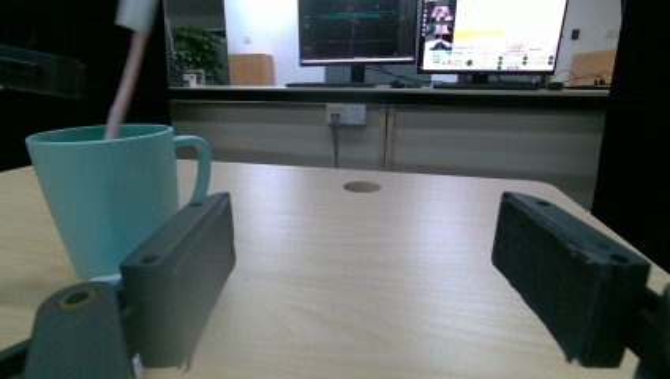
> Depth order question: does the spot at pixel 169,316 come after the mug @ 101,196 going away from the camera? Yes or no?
no
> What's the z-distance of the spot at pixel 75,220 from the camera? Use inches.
8.6 inches
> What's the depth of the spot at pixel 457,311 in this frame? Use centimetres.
20.8 centimetres
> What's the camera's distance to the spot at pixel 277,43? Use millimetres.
3091 millimetres
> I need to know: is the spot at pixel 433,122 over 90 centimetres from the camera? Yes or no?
yes
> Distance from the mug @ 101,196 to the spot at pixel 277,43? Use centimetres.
318.7 centimetres
